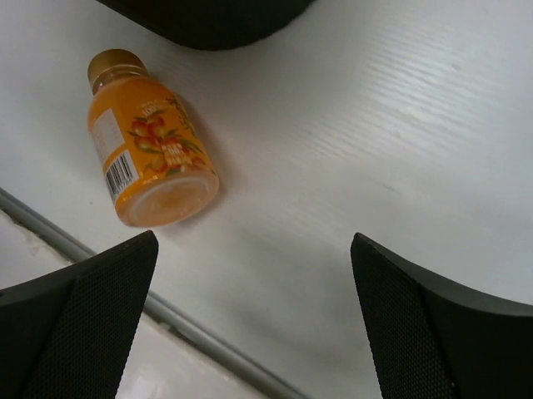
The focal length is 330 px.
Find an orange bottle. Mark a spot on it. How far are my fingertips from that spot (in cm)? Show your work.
Where the fingertips would meet: pixel (252, 240), depth ≈ 14.9 cm
Orange bottle: pixel (146, 158), depth ≈ 17.3 cm
Ahead = object depth - fingertip depth = 17.3 - 14.9 = 2.4 cm
Right of the fingertips ≈ -5.8 cm
Down from the fingertips ≈ -4.1 cm
Distance = sqrt(ahead^2 + right^2 + down^2) = sqrt(2.4^2 + (-5.8)^2 + (-4.1)^2) = 7.5 cm
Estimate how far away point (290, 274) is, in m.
0.226
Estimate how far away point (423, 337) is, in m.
0.081
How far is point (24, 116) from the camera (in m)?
0.285
